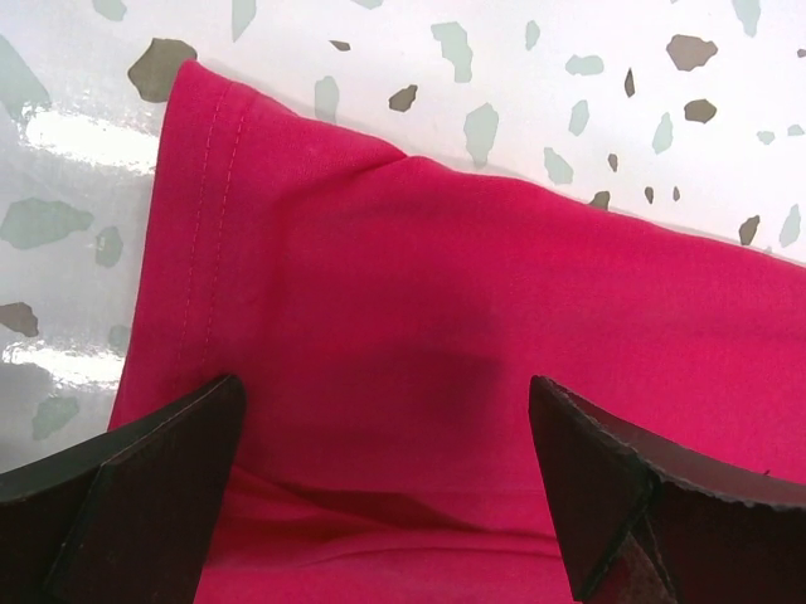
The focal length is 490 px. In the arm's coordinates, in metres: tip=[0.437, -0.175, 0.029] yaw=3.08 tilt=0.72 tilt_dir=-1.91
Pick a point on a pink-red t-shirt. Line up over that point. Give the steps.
Pink-red t-shirt: pixel (384, 295)
Spot straight below the gripper: (379, 380)
Offset right in the picture: about 0.002 m
Offset up in the picture: about 0.027 m
Picture right, in the arm's axes = (cos(yaw), sin(yaw)) = (cos(3.08), sin(3.08)) = (-0.998, 0.062)
Picture up, in the arm's axes = (-sin(yaw), cos(yaw)) = (-0.062, -0.998)
Move = offset right * picture right + offset up * picture up = 0.002 * (-0.998, 0.062) + 0.027 * (-0.062, -0.998) = (-0.004, -0.027) m
Goal = tip + move = (0.437, -0.175) + (-0.004, -0.027) = (0.433, -0.202) m
Distance to move = sqrt((-0.004)^2 + (-0.027)^2) = 0.027 m
Lined up to begin with (within 0.02 m)? 0.027 >= 0.02, so no
